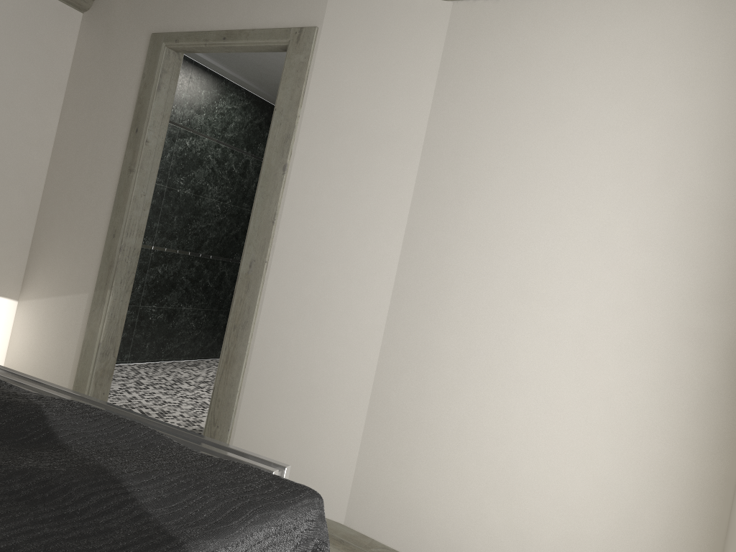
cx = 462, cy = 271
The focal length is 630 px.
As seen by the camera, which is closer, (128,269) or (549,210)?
(549,210)

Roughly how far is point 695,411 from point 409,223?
1581 mm

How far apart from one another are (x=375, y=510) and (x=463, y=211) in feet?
4.94

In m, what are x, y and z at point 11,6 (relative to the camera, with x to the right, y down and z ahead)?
(-3.00, -1.76, 4.19)

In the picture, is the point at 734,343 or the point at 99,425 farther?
the point at 734,343

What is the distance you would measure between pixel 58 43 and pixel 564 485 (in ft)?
15.1

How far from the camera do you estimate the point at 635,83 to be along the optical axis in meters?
2.68

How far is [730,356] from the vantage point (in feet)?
7.76

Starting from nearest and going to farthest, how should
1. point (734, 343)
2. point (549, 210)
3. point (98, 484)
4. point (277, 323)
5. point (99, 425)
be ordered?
point (98, 484) → point (99, 425) → point (734, 343) → point (549, 210) → point (277, 323)

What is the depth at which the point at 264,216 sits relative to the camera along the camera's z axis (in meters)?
3.45

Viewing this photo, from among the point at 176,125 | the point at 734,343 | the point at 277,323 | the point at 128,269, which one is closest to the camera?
the point at 734,343

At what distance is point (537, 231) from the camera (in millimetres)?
2808

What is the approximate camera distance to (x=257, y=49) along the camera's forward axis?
3739mm

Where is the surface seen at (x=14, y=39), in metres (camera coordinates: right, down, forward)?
(-3.02, -1.57, 4.24)

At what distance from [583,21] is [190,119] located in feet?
13.9

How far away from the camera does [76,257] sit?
14.1ft

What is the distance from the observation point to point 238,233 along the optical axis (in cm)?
665

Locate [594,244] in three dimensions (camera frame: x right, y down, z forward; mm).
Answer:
(562, -113, 2675)

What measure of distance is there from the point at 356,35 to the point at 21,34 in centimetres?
263

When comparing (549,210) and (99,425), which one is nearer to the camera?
(99,425)

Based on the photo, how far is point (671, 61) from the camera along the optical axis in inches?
103

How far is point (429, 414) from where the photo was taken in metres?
2.96

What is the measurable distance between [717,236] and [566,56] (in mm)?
1070
